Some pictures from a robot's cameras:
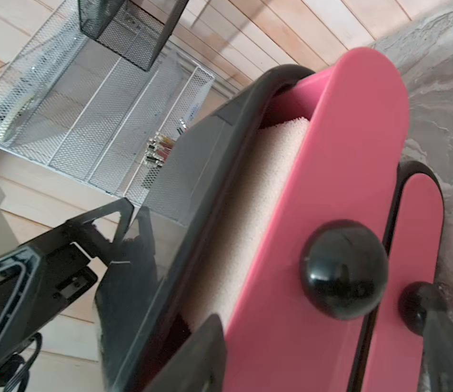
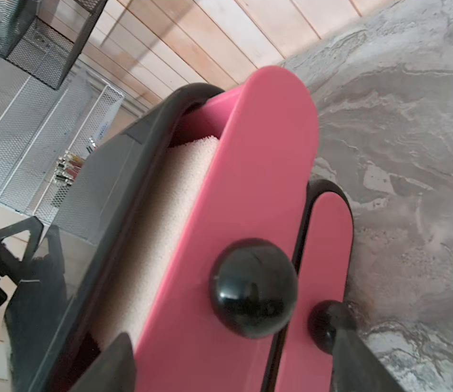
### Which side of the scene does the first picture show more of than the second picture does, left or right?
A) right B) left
B) left

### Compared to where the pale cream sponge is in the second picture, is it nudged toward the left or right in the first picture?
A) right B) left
A) right

